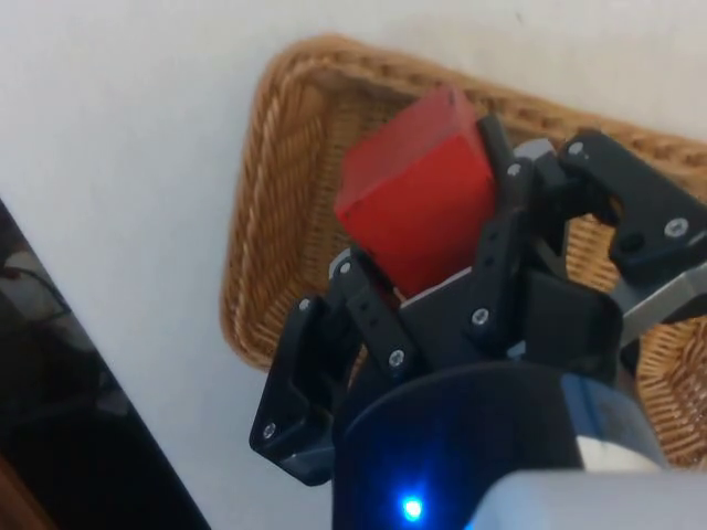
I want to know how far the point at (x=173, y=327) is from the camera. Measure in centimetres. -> Around 46.9 cm.
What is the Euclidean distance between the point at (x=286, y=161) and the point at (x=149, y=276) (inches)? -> Around 6.3 in.
